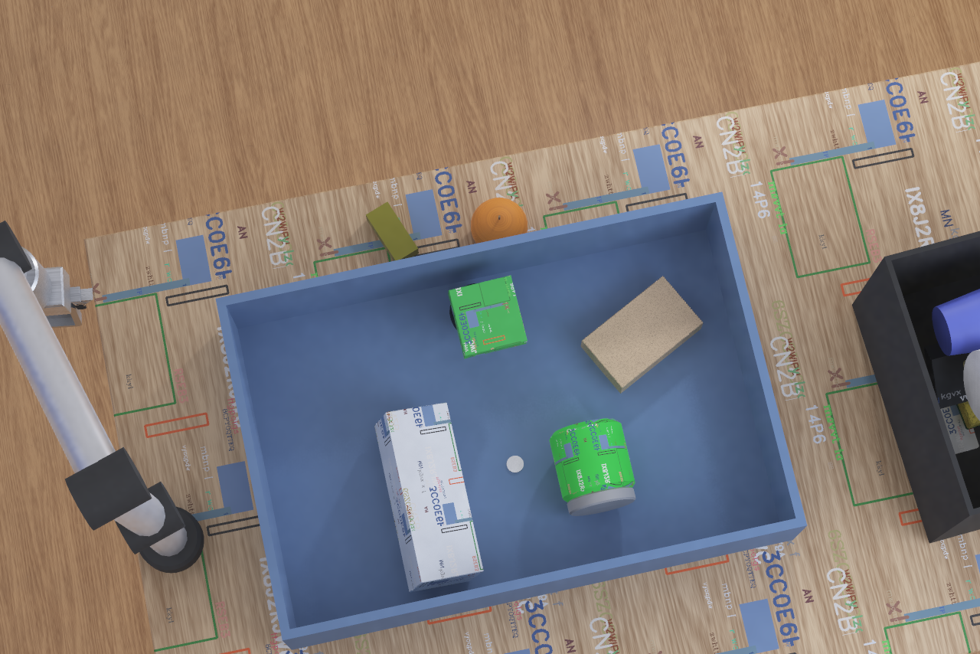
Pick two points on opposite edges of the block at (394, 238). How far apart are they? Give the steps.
True size ≈ 7.2 cm
Edges: (376, 209), (407, 257)
Size in pixels = sqrt((407 - 376)^2 + (257 - 209)^2) = 57 px
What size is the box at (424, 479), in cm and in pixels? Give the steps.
True size ≈ 20.8 cm
Edges: (410, 408), (447, 584)
Size in pixels = sqrt((447 - 410)^2 + (584 - 408)^2) = 180 px
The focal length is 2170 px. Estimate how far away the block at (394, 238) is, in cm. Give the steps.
Depth = focal length * true size / size in pixels = 2170 * 7.2 / 57 = 274.1 cm
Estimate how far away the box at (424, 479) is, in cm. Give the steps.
Depth = focal length * true size / size in pixels = 2170 * 20.8 / 180 = 250.8 cm
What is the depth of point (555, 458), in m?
2.51
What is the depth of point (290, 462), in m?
2.57
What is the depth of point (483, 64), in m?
3.52
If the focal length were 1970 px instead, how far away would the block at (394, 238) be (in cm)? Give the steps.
Depth = focal length * true size / size in pixels = 1970 * 7.2 / 57 = 248.8 cm
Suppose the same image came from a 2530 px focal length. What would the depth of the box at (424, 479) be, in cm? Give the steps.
Depth = focal length * true size / size in pixels = 2530 * 20.8 / 180 = 292.4 cm
